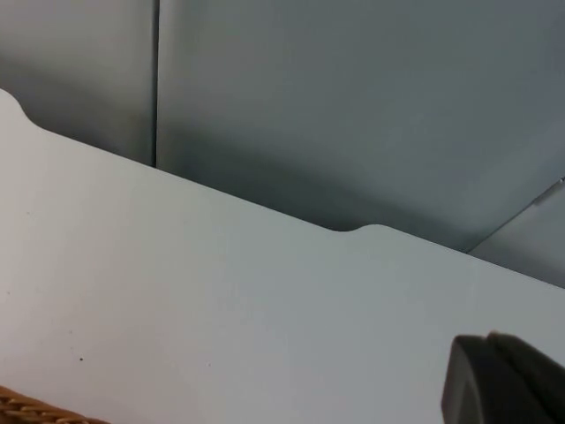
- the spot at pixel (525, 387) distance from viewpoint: 0.10 meters
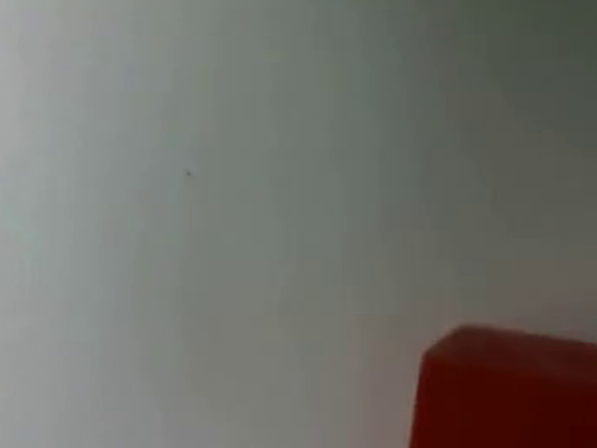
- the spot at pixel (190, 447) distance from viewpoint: 0.21 meters
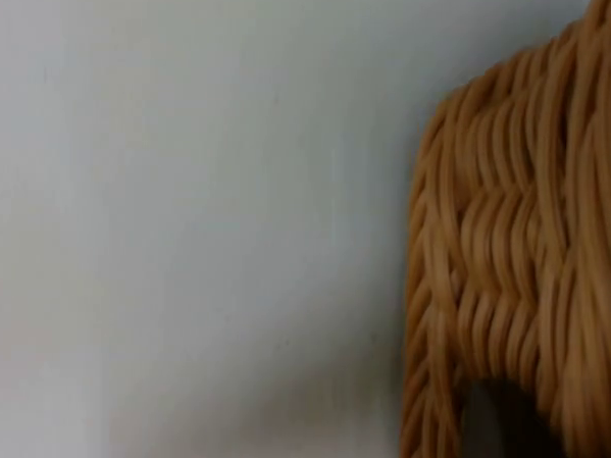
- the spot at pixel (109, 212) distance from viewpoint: 0.13 meters
